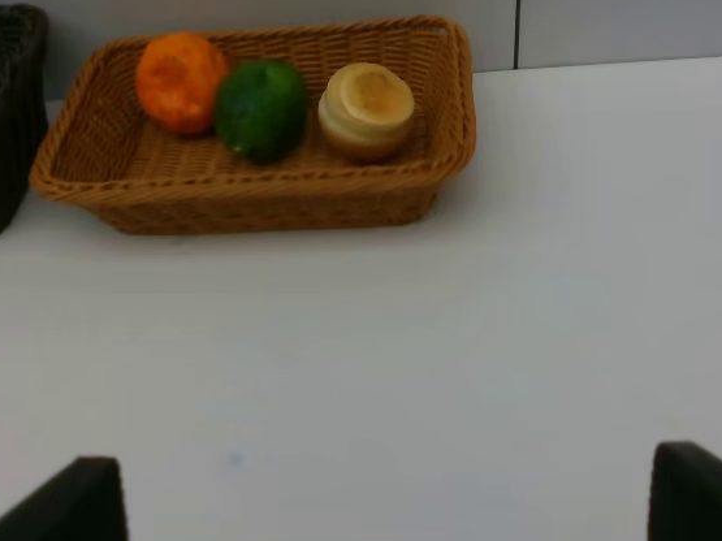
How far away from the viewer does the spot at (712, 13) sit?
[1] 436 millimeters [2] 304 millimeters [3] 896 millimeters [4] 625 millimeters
[4] 625 millimeters

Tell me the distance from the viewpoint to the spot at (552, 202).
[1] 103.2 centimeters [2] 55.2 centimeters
[2] 55.2 centimeters

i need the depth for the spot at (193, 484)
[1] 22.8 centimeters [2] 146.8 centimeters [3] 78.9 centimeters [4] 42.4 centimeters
[4] 42.4 centimeters

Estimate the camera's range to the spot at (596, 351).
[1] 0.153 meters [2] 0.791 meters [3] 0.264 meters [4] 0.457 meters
[4] 0.457 meters

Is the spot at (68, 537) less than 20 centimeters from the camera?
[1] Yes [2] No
[1] Yes

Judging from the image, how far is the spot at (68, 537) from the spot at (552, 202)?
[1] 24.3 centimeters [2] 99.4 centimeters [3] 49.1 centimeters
[3] 49.1 centimeters

